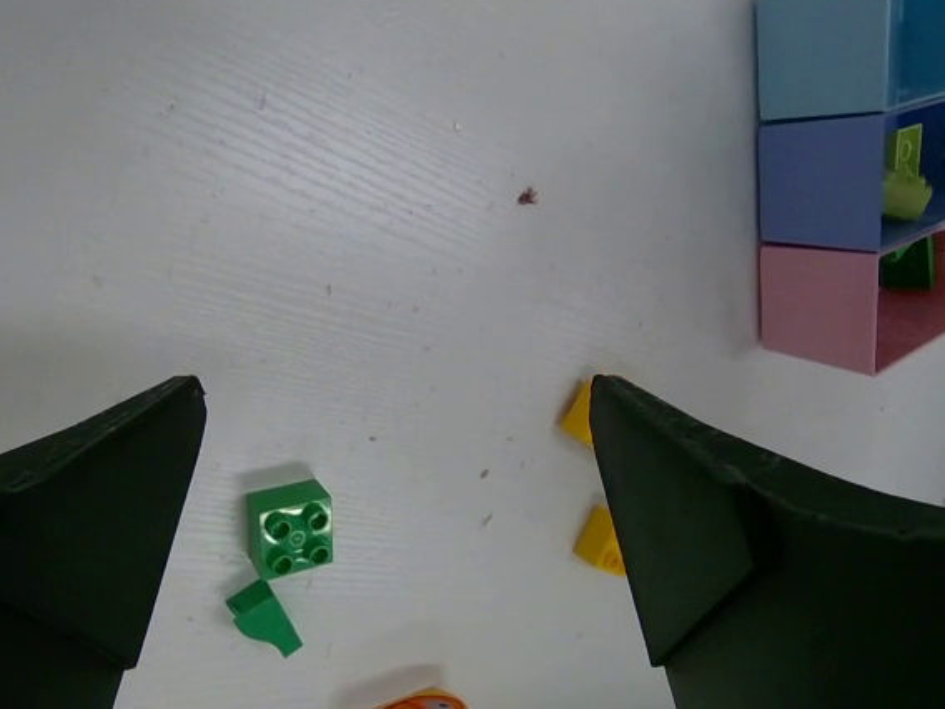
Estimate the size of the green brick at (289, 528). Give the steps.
Real size: about 3.6 cm
Edges: (281, 486), (299, 572)
Size in the image = sqrt((299 - 281)^2 + (572 - 486)^2) = 88 px
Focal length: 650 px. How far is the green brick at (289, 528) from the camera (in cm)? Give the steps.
Depth = focal length * real size / size in the image = 650 * 3.6 / 88 = 26.6 cm
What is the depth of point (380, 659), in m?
0.327
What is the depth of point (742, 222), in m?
0.404
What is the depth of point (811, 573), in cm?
6.6
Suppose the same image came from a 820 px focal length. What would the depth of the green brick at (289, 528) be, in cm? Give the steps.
Depth = focal length * real size / size in the image = 820 * 3.6 / 88 = 33.5 cm
